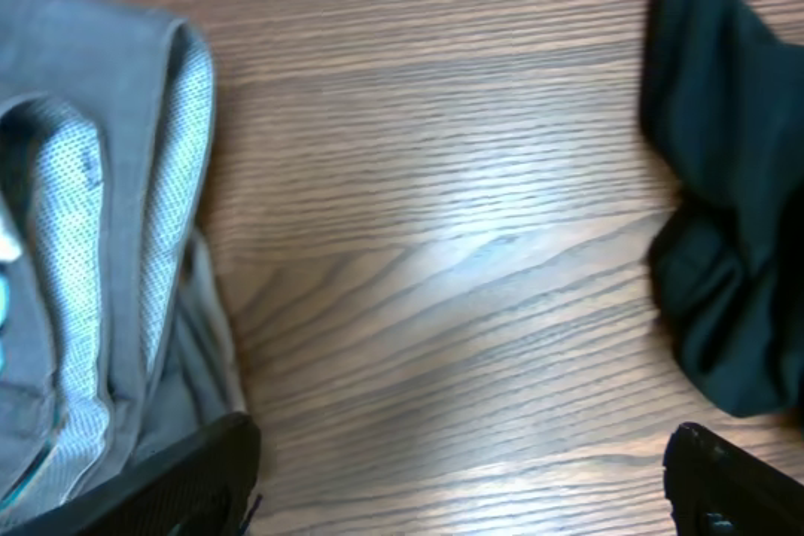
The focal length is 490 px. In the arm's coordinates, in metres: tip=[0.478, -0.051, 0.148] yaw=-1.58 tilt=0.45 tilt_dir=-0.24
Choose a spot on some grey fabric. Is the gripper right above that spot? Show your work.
Grey fabric: pixel (91, 224)
Spot straight below the gripper: (430, 330)
Offset right in the picture ~ -0.108 m
Offset up in the picture ~ 0.045 m
Picture right, in the arm's axes = (cos(yaw), sin(yaw)) = (cos(-1.58), sin(-1.58)) = (-0.009, -1.000)
Picture up, in the arm's axes = (-sin(yaw), cos(yaw)) = (1.000, -0.009)
Move = offset right * picture right + offset up * picture up = -0.108 * (-0.009, -1.000) + 0.045 * (1.000, -0.009) = (0.046, 0.108) m
New position = tip + move = (0.478, -0.051) + (0.046, 0.108) = (0.524, 0.057) m
Distance to move = sqrt(0.046**2 + 0.108**2) = 0.117 m
Lined up (within 0.02 m)? 0.117 >= 0.02, so no
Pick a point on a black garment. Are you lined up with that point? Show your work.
Black garment: pixel (794, 224)
Spot straight below the gripper: (430, 330)
Offset right in the picture ~ 0.163 m
Offset up in the picture ~ 0.053 m
Picture right, in the arm's axes = (cos(yaw), sin(yaw)) = (cos(-1.58), sin(-1.58)) = (-0.009, -1.000)
Picture up, in the arm's axes = (-sin(yaw), cos(yaw)) = (1.000, -0.009)
Move = offset right * picture right + offset up * picture up = 0.163 * (-0.009, -1.000) + 0.053 * (1.000, -0.009) = (0.052, -0.163) m
New position = tip + move = (0.478, -0.051) + (0.052, -0.163) = (0.530, -0.214) m
Distance to move = sqrt(0.052**2 + (-0.163)**2) = 0.171 m
Lined up (within 0.02 m)? 0.171 >= 0.02, so no
